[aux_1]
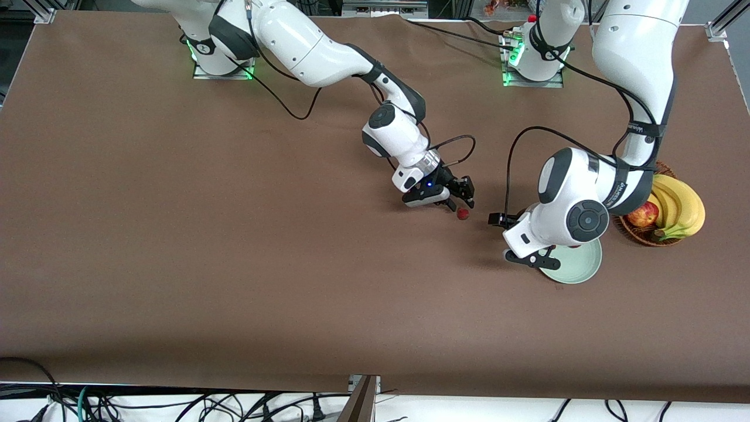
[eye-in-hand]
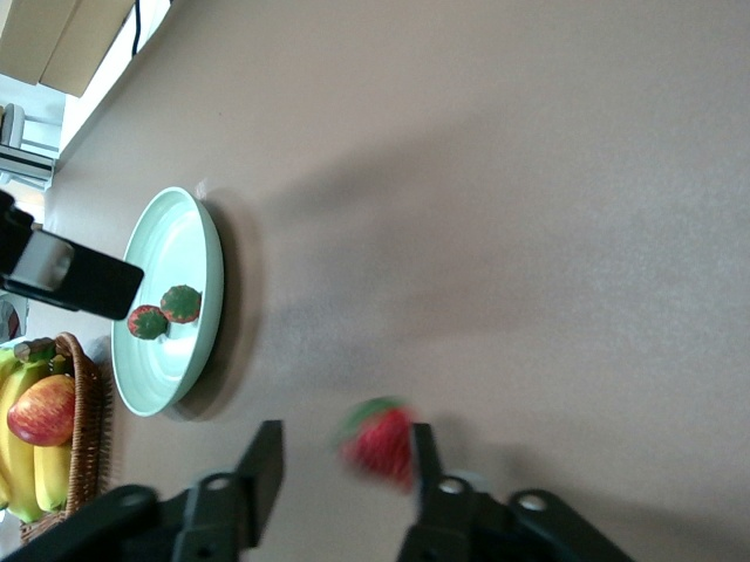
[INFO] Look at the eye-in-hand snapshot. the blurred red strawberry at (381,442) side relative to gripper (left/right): right
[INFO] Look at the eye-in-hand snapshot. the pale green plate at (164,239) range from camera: 44.0 cm
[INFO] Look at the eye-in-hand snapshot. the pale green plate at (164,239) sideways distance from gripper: 19.4 cm left
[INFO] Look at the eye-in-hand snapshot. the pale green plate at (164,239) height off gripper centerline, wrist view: 7.0 cm up
